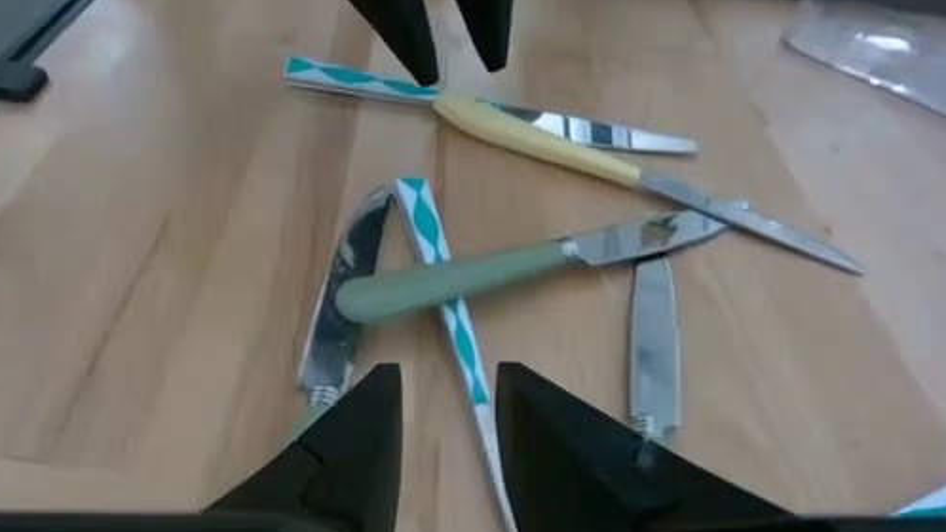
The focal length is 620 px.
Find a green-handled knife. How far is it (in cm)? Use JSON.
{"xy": [377, 297], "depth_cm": 21.5}
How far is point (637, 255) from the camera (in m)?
0.27
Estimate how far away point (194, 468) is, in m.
0.19
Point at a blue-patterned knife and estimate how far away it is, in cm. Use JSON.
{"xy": [310, 75], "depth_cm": 34.0}
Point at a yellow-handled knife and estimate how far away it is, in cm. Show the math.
Pixel: (470, 114)
Opposite edges: (436, 102), (860, 268)
Size in the image = √((860 - 436)² + (268 - 102)²) = 455 px
Actual size ≈ 21.4 cm
Depth = focal length × actual size / size in the image = 620 × 21.4 / 455 = 29.2 cm
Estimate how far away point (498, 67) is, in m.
0.31
